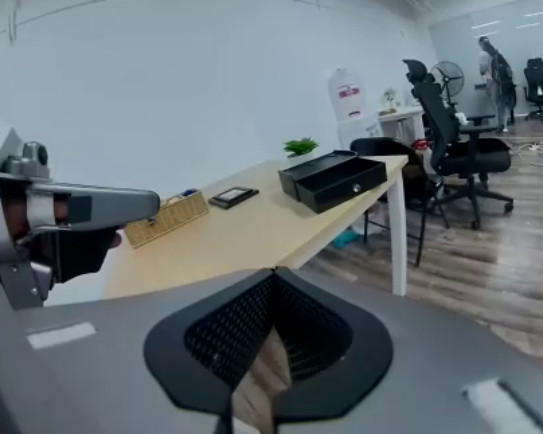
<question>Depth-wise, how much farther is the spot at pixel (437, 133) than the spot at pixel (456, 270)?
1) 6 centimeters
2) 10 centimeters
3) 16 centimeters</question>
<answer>3) 16 centimeters</answer>
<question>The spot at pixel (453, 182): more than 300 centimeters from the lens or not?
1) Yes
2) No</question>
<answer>2) No</answer>
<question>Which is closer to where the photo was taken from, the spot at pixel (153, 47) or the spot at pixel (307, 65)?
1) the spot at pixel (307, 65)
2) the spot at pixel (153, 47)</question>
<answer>2) the spot at pixel (153, 47)</answer>
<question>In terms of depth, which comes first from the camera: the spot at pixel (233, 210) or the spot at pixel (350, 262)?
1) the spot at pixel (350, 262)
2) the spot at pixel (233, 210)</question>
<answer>2) the spot at pixel (233, 210)</answer>
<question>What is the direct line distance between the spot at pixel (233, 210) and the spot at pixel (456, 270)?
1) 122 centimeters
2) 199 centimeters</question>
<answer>1) 122 centimeters</answer>
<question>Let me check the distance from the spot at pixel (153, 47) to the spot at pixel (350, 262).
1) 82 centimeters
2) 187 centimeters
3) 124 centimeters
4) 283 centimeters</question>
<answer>2) 187 centimeters</answer>
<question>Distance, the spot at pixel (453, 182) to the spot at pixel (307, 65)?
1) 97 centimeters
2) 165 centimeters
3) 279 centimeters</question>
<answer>2) 165 centimeters</answer>
